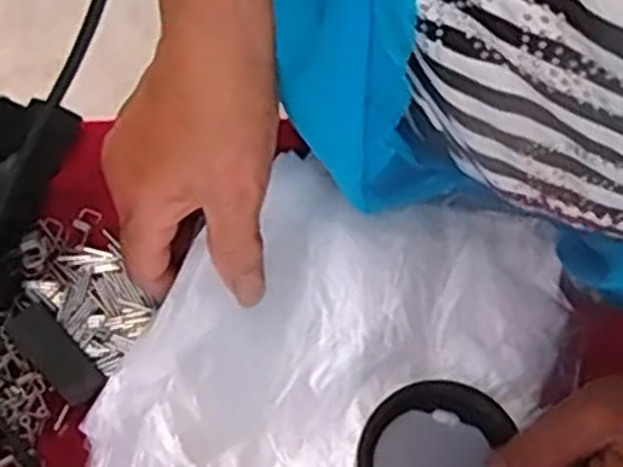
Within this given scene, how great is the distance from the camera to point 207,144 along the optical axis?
1.078 ft

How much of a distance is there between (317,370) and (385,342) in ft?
0.11

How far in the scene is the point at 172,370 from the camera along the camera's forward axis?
37.7cm

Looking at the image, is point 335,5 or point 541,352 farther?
point 541,352

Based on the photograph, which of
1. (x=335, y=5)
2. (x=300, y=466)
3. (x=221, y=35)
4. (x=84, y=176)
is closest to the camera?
(x=335, y=5)

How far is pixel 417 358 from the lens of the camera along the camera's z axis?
1.296 feet

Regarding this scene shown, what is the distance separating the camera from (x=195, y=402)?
1.234 ft

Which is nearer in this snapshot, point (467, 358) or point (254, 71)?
point (254, 71)

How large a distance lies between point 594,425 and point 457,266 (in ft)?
0.35

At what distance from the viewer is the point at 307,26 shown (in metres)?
0.29

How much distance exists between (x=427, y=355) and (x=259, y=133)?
0.14 meters

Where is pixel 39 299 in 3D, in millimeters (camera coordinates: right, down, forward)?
(-132, 32, 396)

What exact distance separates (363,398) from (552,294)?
0.10 metres

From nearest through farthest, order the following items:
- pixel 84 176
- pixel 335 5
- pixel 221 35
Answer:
pixel 335 5 → pixel 221 35 → pixel 84 176

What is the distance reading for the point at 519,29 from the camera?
9.27 inches

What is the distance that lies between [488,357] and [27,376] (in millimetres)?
215

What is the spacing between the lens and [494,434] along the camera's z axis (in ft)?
1.20

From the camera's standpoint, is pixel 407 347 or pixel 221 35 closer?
pixel 221 35

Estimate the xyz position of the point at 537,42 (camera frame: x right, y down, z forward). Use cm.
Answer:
(6.0, -5.1, 23.6)

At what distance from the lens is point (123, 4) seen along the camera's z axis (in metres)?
1.29

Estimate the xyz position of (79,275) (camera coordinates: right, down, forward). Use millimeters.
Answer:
(-115, 21, 406)

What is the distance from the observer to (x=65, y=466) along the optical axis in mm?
376

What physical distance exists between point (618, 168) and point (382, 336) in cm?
15.3
